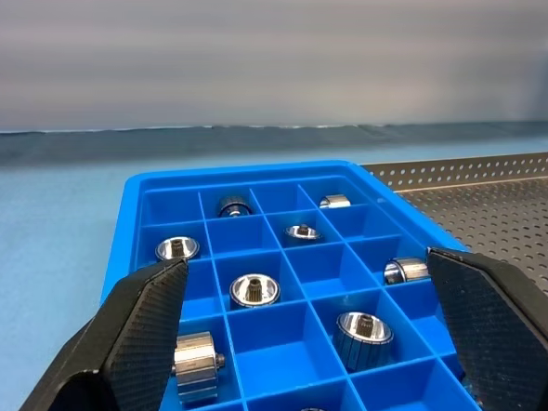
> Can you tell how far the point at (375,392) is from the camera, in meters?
Looks like 0.184m.
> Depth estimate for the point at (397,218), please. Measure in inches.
The depth is 11.8in.
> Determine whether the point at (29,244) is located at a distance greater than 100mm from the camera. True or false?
True.
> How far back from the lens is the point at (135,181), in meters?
0.311m, roughly.
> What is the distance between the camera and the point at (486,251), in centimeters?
About 34.4cm.
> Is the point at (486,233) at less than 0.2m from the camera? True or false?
False.
